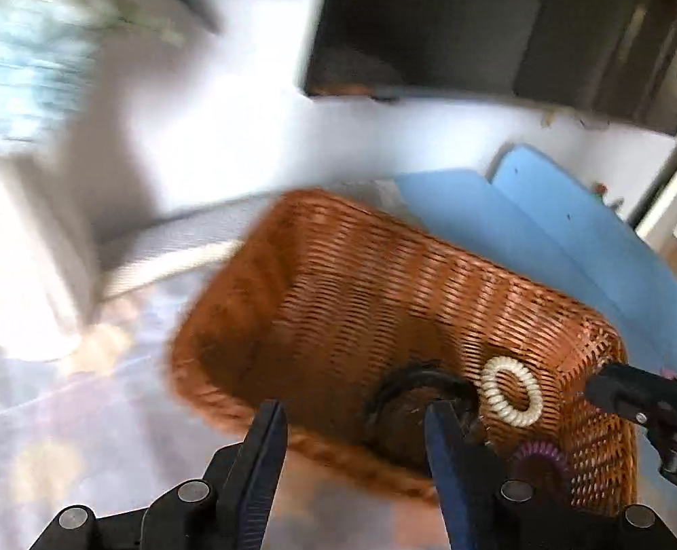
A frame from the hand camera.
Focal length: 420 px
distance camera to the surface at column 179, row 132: 0.30 m.
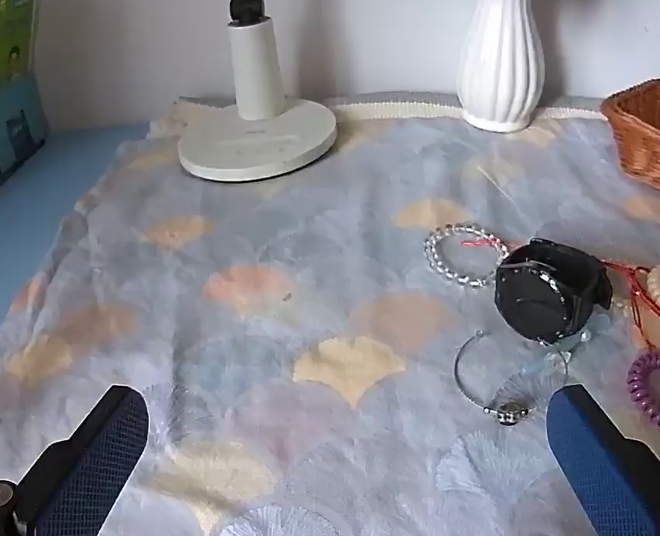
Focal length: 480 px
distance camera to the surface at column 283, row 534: 0.18 m.
